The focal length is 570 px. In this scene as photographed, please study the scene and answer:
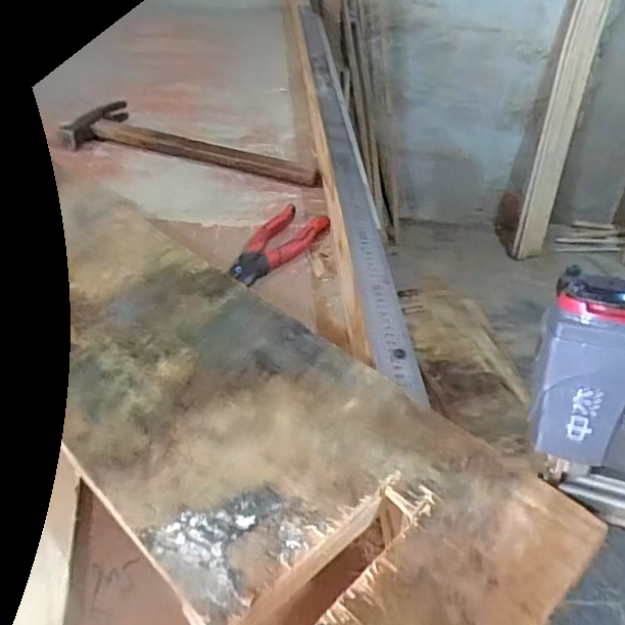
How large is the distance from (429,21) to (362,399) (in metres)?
1.84

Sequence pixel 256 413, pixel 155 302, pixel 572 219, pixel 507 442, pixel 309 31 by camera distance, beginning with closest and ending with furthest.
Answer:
pixel 256 413 → pixel 155 302 → pixel 507 442 → pixel 309 31 → pixel 572 219

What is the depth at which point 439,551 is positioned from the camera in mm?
313

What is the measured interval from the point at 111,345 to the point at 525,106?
6.296 ft

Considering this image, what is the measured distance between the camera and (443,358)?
1.57 m

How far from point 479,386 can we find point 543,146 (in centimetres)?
101.7

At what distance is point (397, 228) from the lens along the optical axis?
225.2cm

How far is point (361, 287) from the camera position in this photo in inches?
21.61

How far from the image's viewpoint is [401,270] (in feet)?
6.24

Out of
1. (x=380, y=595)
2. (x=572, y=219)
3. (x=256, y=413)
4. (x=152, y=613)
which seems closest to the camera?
(x=380, y=595)

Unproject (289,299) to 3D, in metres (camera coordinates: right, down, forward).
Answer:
(-0.024, -0.013, 0.605)

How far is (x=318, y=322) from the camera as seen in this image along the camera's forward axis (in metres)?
0.59

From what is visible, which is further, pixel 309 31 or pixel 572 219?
pixel 572 219

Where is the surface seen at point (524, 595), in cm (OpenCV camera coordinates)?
(10.9, 14.6, 29.6)

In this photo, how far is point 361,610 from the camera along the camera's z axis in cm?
28.9

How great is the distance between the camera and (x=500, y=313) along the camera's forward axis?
6.293 ft

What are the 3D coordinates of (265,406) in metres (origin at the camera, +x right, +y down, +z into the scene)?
(-0.034, 0.067, 0.406)

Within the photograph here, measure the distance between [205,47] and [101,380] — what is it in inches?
39.23

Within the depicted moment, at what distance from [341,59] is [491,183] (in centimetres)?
74.3

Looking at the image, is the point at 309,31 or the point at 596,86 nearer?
the point at 309,31

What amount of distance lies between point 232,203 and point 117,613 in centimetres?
56.1

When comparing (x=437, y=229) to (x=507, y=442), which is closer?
(x=507, y=442)

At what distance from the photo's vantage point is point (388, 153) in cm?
215.8
